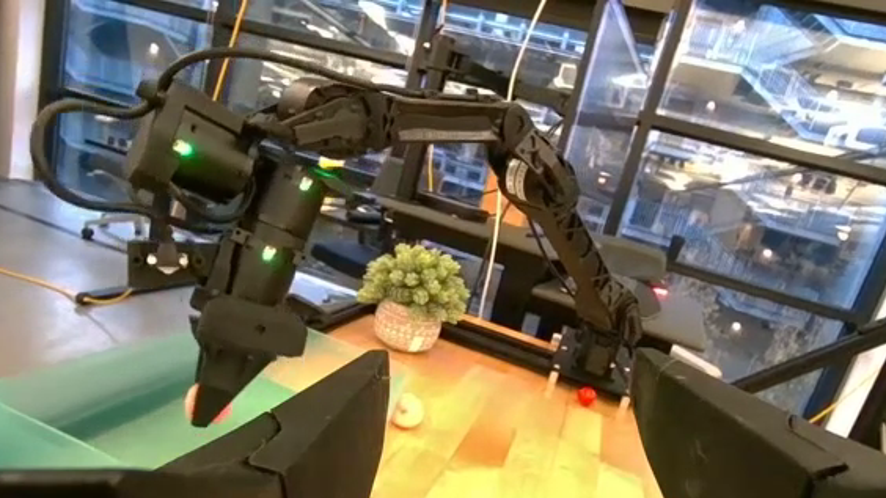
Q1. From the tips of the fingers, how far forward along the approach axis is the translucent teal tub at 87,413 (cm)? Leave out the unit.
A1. 22.0

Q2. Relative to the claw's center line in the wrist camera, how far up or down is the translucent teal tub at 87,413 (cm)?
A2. down 15.9

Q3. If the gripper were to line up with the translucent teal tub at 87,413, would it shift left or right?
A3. left

